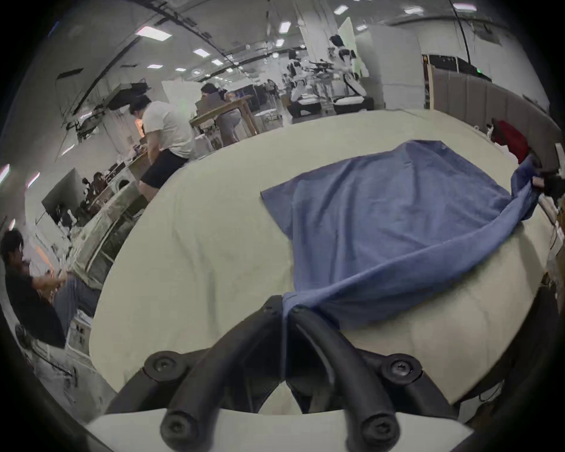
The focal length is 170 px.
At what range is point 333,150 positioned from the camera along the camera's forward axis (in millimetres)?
502

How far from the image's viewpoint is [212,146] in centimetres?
256.3

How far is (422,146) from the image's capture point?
1.117ft

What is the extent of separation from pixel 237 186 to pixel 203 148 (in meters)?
2.671

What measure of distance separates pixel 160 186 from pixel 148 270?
3.471 ft

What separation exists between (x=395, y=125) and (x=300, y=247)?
30.07 inches

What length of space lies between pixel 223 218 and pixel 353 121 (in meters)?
0.779

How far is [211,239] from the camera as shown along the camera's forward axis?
1.182 feet

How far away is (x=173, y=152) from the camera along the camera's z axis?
111.8 centimetres

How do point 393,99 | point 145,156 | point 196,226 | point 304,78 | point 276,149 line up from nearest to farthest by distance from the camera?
1. point 196,226
2. point 276,149
3. point 145,156
4. point 393,99
5. point 304,78

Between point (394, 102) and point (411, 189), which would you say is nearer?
point (411, 189)

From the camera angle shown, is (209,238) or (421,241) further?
(209,238)

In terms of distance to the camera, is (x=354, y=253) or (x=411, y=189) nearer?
(x=354, y=253)

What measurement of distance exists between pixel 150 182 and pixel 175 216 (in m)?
0.888

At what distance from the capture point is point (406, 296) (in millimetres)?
145

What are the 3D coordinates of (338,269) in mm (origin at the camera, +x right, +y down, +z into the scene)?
(77, 61, 221)

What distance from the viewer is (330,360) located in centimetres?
5.9

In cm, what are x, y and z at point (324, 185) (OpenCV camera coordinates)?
(9.2, -9.0, 35.7)

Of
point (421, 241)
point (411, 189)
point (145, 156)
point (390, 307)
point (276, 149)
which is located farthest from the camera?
point (145, 156)

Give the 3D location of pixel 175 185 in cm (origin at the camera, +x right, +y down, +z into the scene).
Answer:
(-56.2, -21.2, 76.1)

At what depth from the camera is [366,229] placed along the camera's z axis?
26.1 cm

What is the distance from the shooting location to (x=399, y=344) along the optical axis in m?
0.127

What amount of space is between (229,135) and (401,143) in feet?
7.091
